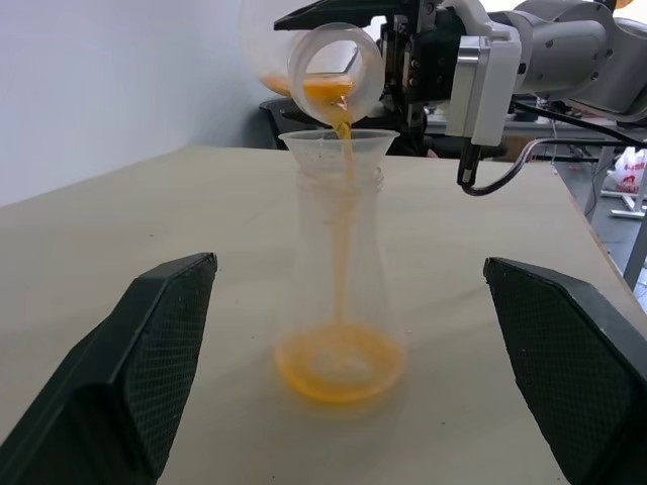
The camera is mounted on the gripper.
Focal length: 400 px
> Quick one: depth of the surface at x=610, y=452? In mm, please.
61mm from the camera.
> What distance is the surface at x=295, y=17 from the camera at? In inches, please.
8.7in or so.
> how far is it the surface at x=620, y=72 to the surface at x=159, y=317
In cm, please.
Straight line: 32.7cm.
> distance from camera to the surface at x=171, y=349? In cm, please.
Estimated at 7.2cm.
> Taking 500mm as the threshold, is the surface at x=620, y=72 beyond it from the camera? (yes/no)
no
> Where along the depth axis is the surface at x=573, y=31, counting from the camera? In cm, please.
Depth: 24.5cm.
